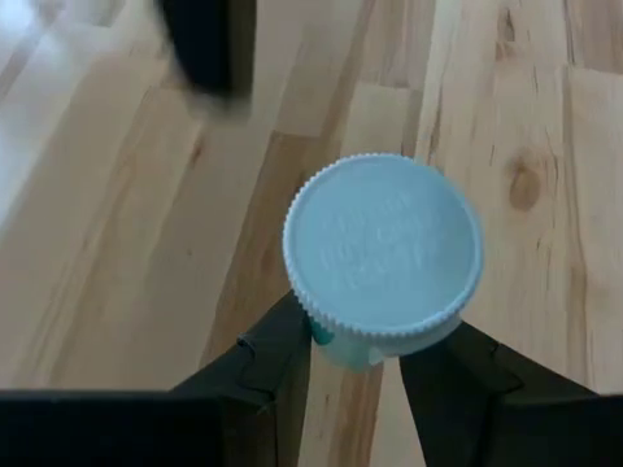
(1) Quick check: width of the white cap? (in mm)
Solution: about 28 mm
